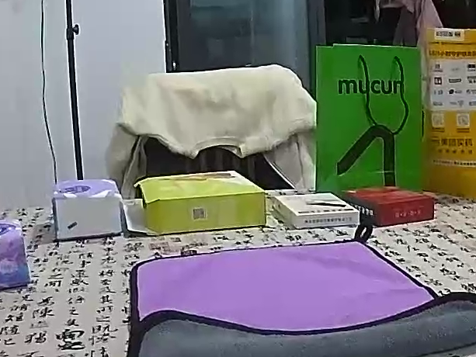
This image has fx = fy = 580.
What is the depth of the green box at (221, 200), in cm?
81.3
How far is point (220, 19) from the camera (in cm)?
233.1
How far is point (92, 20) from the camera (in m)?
2.101
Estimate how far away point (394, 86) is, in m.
0.915
